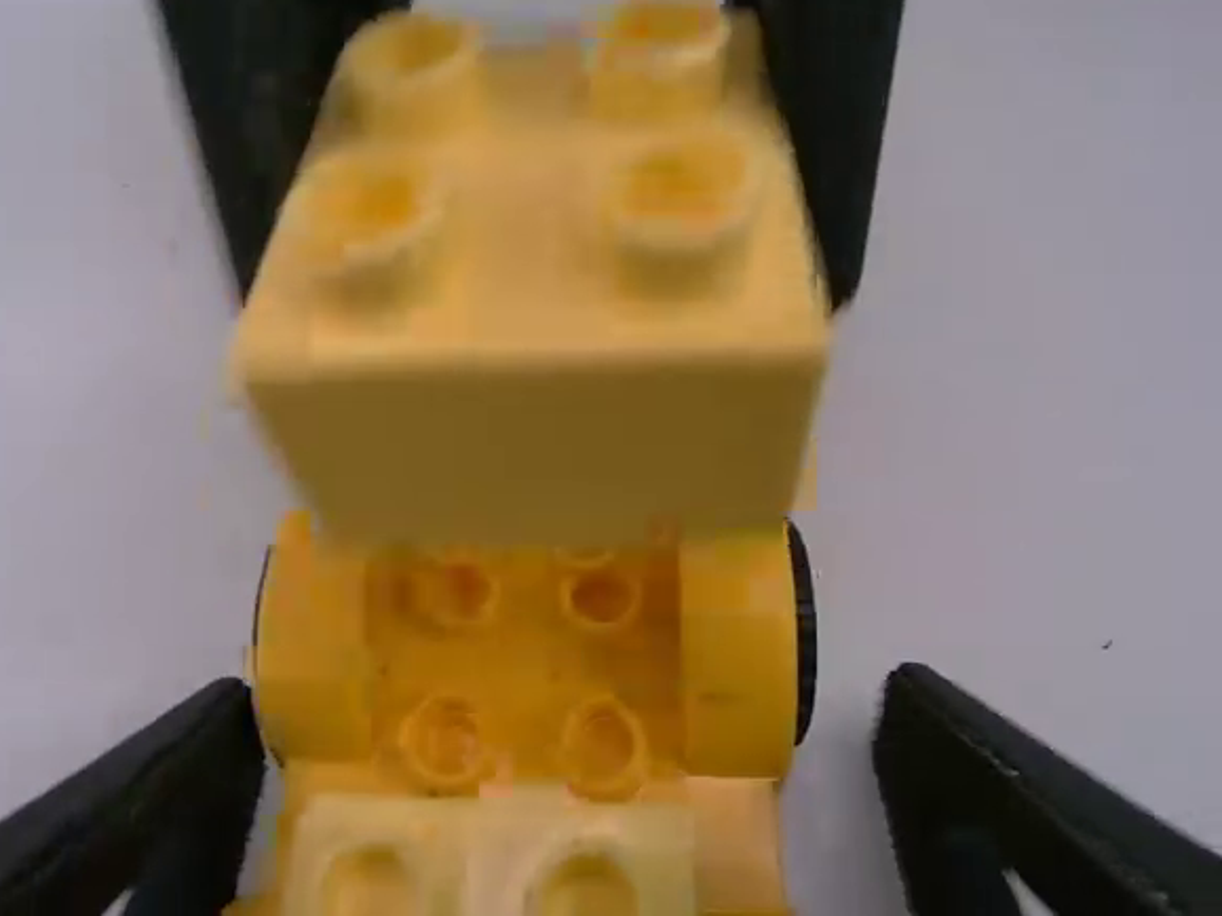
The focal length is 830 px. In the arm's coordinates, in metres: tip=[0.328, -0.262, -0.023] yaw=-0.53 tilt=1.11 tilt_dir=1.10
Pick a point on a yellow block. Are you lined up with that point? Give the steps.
Yellow block: at (535, 319)
Where the gripper would land if lowered straight down: (569, 716)
Gap right in the image ~ 0.005 m (as if seen from straight overhead; perspective puts the point's pixel left of the landing spot)
Gap up in the image ~ 0.002 m
Image right, in the arm's axes = (cos(yaw), sin(yaw)) = (cos(-0.53), sin(-0.53)) = (0.863, -0.506)
Image up, in the arm's axes = (-sin(yaw), cos(yaw)) = (0.506, 0.863)
Move = gap right * image right + gap up * image up = 0.005 * (0.863, -0.506) + 0.002 * (0.506, 0.863) = (0.005, -0.001) m
New position = tip + move = (0.328, -0.262) + (0.005, -0.001) = (0.333, -0.263) m
Distance to move = sqrt(0.005**2 + (-0.001)**2) = 0.005 m
Lined up (within 0.02 m)? 0.005 < 0.02, so yes
